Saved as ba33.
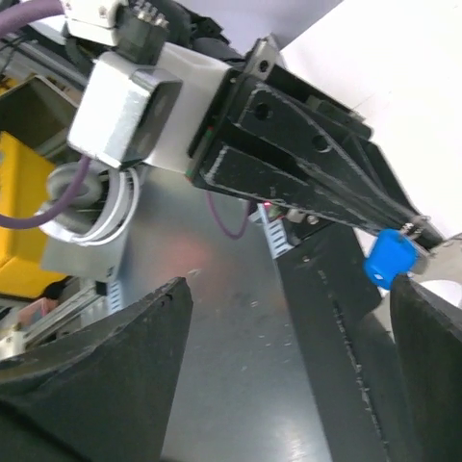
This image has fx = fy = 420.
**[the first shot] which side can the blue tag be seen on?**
right

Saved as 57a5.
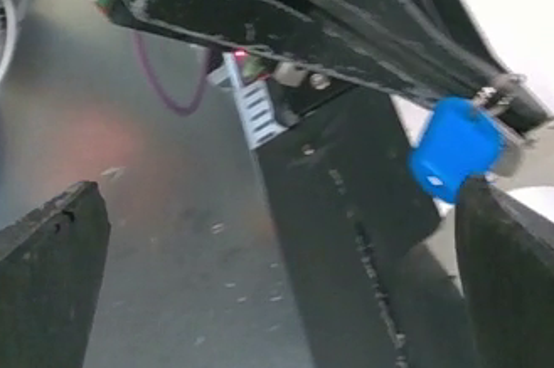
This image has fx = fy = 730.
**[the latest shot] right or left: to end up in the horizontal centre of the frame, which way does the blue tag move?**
left

